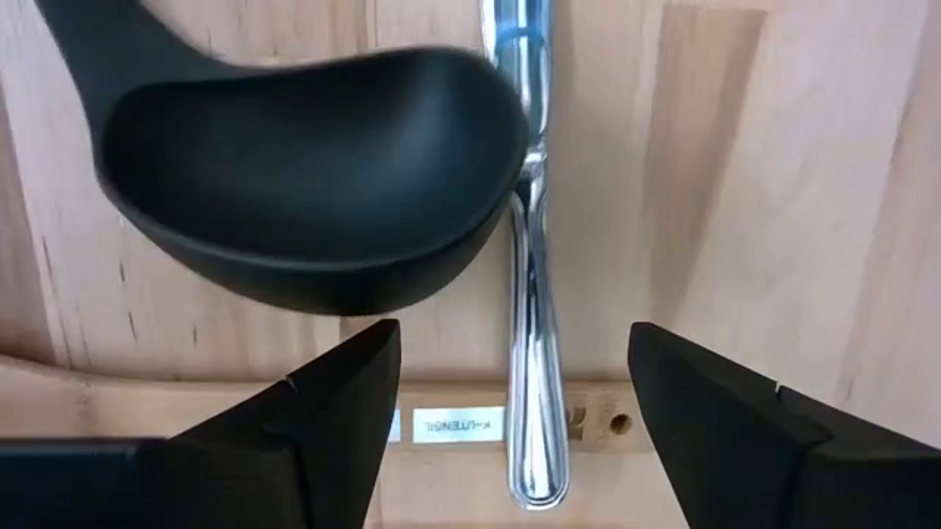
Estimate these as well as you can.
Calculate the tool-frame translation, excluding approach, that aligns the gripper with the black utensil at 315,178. To line the gripper up with the black utensil at 315,178 in its own frame, it should move 5.0 centimeters left and 3.6 centimeters up.
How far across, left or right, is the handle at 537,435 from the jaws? From here, 1.0 centimeters right.
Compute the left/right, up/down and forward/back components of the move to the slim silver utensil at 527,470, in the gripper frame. In the end effector's own frame, reaching the slim silver utensil at 527,470 takes a move of 0.7 centimeters right, 6.1 centimeters down and 2.7 centimeters forward.
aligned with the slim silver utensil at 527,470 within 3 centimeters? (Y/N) N
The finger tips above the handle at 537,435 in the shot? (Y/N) Y.
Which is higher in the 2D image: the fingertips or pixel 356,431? The fingertips are higher in the 2D image.
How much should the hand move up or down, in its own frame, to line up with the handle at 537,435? The up/down move of the end effector in its own frame that lines it up with the handle at 537,435 is 4.8 centimeters down.
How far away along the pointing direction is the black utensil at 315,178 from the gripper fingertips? Approx. 2.2 centimeters.
